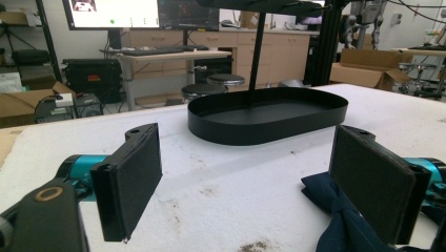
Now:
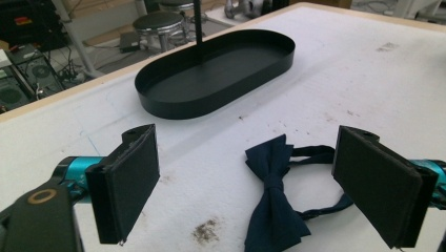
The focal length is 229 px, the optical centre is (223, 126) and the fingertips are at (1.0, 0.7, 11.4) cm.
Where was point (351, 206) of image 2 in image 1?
out of view
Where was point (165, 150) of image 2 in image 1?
[209, 166]
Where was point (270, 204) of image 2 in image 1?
[345, 227]
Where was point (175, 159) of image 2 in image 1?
[219, 175]
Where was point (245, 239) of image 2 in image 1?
out of view
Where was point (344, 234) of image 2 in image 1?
out of view
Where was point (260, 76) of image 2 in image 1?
[311, 121]
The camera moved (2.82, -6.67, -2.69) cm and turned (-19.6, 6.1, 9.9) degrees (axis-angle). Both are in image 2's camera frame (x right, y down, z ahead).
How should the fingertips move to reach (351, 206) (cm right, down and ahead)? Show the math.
Match in image 1: out of view, so can't triangulate
Estimated depth ≈ 20.8 cm
Right of the camera ≈ 11.8 cm
Down from the camera ≈ 7.4 cm
From the fingertips = (right, down, depth) - fingertips = (11.8, 7.4, 20.8) - (1.0, 0.7, 11.4) = (10.8, 6.7, 9.4) cm
Between the fingers? no
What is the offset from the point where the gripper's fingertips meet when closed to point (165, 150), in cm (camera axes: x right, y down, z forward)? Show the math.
Match in image 1: (209, 166)
Lens distortion: small
Without the rotation = (209, 166) rotated by (19.6, -6.1, -9.9) degrees = (185, 91)
Disparity in y = 91 - 150 = -59 px
Pixels from centre = 91 - 126 = -35 px
Depth = (focal length · move down - pixels from centre · move ahead) / disparity = (229 · (-6.67) - (-35) · (-2.69)) / (-59) = (-1527.43 - 94.15) / (-59) = -1621.58 / (-59) = 27.5 cm
Right of the camera = (x - centre x) · depth / focal length = (165 - 223) · 27.5 / 229 = -7.0 cm
Down from the camera = (y - centre y) · depth / focal length = (150 - 126) · 27.5 / 229 = 2.9 cm
From the fingertips = (right, down, depth) - fingertips = (-7.0, 2.9, 27.5) - (1.0, 0.7, 11.4) = (-8.0, 2.2, 16.1) cm
Between the fingers? no
